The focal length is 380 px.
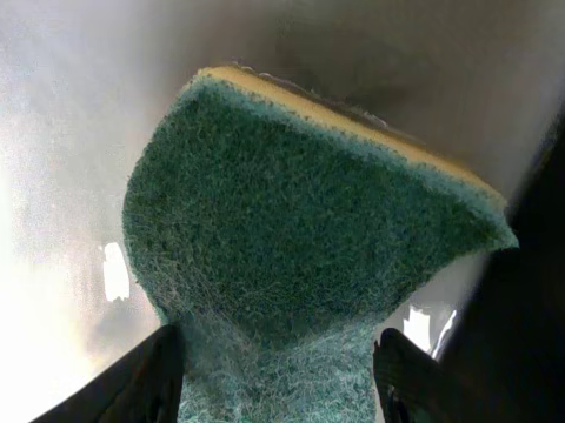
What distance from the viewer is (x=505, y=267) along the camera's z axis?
0.099 metres

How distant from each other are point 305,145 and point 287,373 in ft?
0.173

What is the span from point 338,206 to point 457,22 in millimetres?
53

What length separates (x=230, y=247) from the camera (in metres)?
0.074

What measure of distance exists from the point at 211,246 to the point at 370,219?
3.0 centimetres

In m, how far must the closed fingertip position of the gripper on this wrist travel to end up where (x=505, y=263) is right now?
0.063

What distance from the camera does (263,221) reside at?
7.1 cm

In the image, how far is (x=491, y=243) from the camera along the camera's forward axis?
0.073m

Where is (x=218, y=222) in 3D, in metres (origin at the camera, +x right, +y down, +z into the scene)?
(-0.012, 0.002, 0.072)

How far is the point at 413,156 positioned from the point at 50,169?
9.1 centimetres

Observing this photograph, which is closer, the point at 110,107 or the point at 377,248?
the point at 377,248

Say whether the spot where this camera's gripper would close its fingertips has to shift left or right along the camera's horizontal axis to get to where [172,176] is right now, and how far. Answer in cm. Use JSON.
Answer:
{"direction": "left", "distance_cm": 1.8}

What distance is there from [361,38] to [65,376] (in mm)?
135

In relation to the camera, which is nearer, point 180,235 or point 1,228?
point 180,235

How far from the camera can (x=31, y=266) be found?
0.111 metres

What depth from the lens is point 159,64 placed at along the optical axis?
0.091 metres

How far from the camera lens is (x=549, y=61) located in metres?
0.087

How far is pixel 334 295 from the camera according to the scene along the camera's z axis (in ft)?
0.248

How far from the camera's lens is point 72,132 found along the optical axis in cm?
9.7

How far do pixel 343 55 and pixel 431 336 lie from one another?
0.081 m

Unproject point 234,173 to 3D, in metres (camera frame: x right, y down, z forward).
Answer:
(-0.008, -0.007, 0.068)

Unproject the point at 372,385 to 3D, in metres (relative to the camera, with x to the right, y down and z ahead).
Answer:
(0.022, 0.043, 0.093)

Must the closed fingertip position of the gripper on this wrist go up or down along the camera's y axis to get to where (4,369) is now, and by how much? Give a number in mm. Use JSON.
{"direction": "down", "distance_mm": 19}

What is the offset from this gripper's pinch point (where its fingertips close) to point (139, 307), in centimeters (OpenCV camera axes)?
(-4.1, -0.5, 1.8)

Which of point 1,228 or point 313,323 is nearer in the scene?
point 313,323
